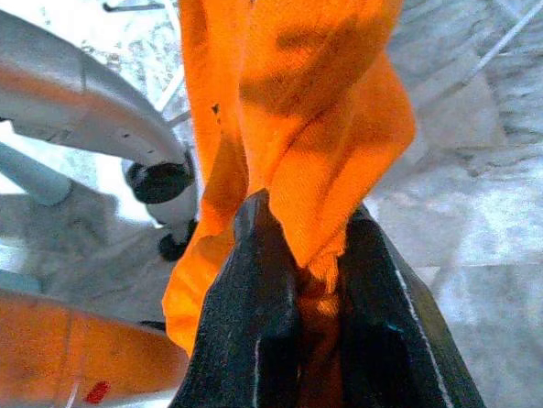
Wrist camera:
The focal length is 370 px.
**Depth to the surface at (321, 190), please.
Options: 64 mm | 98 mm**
64 mm

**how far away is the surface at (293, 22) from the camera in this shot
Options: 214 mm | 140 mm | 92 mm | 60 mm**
60 mm

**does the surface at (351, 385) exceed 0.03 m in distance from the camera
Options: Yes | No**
Yes

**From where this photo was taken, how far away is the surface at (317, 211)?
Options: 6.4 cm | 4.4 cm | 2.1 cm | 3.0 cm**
6.4 cm

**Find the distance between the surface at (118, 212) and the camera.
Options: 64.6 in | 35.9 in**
35.9 in

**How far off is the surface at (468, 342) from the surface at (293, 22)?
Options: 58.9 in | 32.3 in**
32.3 in

